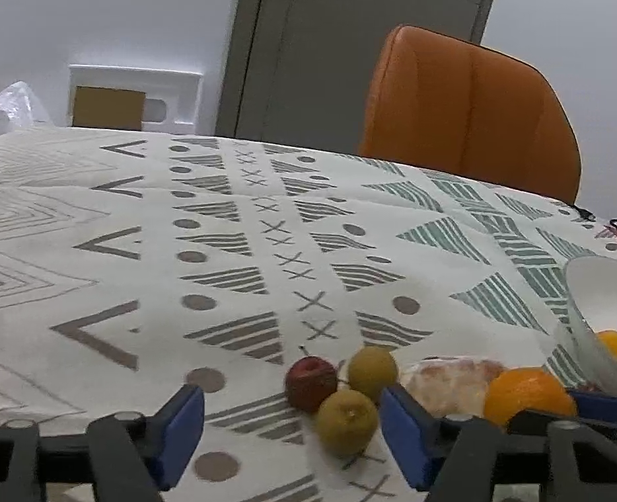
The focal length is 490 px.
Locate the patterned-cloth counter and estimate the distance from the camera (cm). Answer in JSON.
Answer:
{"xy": [49, 259], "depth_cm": 26.4}

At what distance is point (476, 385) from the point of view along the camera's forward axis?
0.23 metres

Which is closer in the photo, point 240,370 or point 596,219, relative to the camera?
point 240,370

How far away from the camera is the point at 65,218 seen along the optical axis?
1.006 feet

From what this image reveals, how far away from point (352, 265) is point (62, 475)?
0.25 meters

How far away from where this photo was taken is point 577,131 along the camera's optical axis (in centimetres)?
121.8

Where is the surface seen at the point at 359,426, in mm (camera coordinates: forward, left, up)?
(194, -21, -72)

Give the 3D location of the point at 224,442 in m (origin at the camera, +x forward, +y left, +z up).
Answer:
(0.193, 0.035, -0.080)

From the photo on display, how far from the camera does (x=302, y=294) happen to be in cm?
28.2

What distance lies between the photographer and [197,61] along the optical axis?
155.8 cm

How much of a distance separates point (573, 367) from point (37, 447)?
31.2 centimetres

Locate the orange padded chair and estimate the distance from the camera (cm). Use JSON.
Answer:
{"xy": [466, 114], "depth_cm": 82.7}

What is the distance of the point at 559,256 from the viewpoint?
0.44 m

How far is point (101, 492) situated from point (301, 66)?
170.4 centimetres

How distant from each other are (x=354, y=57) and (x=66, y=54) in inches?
39.46

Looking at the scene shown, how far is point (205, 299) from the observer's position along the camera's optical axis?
26.1cm

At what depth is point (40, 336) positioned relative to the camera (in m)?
0.21

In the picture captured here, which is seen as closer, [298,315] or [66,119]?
[298,315]

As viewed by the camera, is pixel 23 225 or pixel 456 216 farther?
pixel 456 216
